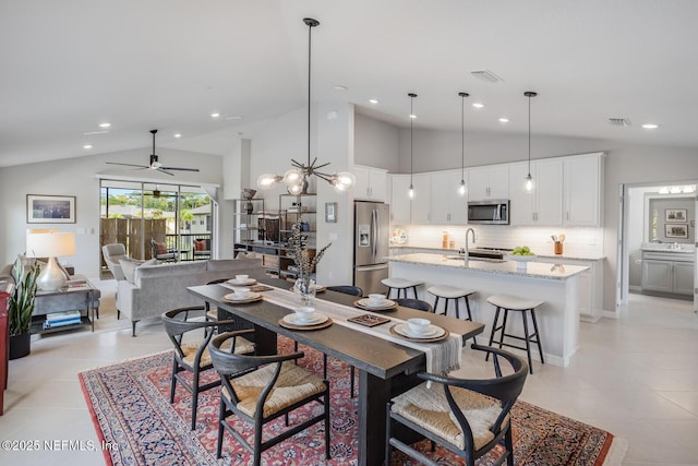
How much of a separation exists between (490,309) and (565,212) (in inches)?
98.3

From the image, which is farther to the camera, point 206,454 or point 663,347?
point 663,347

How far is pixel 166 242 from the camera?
383 inches

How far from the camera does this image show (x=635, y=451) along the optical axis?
2.30 m

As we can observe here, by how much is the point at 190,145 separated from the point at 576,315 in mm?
9063

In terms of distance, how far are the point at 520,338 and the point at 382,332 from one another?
2.12m

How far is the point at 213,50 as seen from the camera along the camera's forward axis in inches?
142

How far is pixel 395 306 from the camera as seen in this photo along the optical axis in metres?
2.84

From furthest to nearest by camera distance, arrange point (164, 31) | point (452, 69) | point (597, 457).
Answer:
point (452, 69) → point (164, 31) → point (597, 457)

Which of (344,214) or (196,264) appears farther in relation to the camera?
(344,214)

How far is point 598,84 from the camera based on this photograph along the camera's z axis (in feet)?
10.4

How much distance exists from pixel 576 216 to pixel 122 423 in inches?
239

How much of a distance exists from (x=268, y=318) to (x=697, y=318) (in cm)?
646

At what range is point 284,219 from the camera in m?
8.30

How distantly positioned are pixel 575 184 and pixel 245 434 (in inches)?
220

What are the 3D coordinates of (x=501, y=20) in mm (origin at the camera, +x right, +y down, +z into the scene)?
(1048, -1465, 2504)

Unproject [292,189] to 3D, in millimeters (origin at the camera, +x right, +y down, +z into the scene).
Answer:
(-509, -396, 3295)

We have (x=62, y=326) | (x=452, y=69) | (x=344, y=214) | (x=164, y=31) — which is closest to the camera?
(x=164, y=31)

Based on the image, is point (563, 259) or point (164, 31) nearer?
point (164, 31)

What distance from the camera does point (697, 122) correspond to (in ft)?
12.2

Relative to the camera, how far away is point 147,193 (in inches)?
367

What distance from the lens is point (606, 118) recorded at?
4.14 metres

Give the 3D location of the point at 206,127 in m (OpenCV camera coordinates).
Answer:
(-2.84, -2.11, 7.25)
